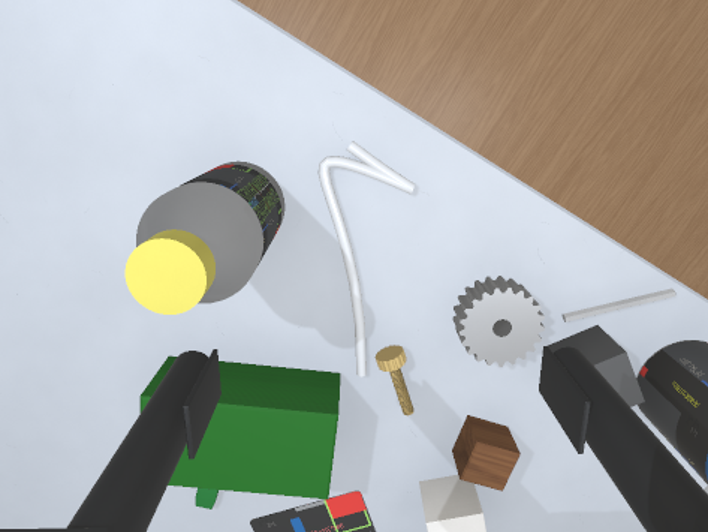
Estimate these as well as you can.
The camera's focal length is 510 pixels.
ok so the bottle at x=204, y=239 and the bolt at x=392, y=363, which one is further away from the camera in this shot
Answer in a sentence.
Answer: Between the bottle at x=204, y=239 and the bolt at x=392, y=363, the object deeper in the scene is the bolt.
How far away does the block at x=264, y=432 sit from the point where this was shot? Report lengths in inches. Answer in a sentence.
Answer: In camera coordinates, the block at x=264, y=432 has a depth of 12.0 inches.
Distance from camera to the cube at x=485, y=453: does it exceed 30 inches? (Y/N)
Answer: N
